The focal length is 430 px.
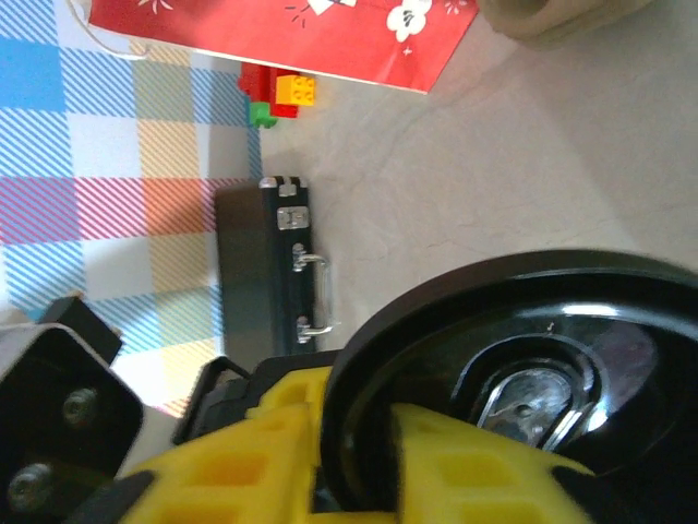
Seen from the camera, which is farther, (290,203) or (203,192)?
(203,192)

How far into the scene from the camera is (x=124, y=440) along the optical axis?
11.9 centimetres

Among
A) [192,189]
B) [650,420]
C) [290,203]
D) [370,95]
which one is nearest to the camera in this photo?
[650,420]

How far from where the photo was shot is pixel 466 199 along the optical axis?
1.192 feet

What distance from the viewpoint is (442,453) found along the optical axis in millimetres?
68

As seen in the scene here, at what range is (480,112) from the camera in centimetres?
34.4

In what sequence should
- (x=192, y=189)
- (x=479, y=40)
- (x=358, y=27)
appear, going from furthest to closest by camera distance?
(x=192, y=189) → (x=479, y=40) → (x=358, y=27)

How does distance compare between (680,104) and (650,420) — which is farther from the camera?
(680,104)

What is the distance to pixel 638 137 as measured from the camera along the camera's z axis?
0.842 ft

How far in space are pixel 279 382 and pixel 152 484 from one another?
0.07 m

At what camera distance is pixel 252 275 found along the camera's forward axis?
57.8 centimetres

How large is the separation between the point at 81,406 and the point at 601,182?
30.2cm

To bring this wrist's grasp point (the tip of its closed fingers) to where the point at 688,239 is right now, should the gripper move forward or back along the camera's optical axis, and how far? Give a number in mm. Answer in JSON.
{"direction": "forward", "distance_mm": 150}

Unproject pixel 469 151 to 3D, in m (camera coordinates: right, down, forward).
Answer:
(0.105, -0.094, 0.356)

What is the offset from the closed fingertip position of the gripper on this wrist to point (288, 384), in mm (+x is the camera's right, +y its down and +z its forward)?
(-18, 0, 32)

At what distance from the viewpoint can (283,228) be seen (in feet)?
1.74

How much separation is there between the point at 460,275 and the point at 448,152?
0.32 meters

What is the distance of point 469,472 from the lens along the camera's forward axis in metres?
0.07

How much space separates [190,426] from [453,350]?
107 mm

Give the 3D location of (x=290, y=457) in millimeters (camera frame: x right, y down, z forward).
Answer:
(-9, 31, 69)

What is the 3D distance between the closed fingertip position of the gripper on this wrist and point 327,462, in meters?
0.01

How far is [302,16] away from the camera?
279 mm

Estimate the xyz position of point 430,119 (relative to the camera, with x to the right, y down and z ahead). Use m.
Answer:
(0.078, -0.130, 0.387)

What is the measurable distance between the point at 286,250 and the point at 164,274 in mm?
241

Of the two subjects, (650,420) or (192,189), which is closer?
(650,420)

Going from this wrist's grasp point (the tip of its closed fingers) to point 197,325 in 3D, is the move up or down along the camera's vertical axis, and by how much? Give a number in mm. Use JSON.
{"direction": "down", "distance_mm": 66}

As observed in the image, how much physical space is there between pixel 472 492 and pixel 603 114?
0.947 ft
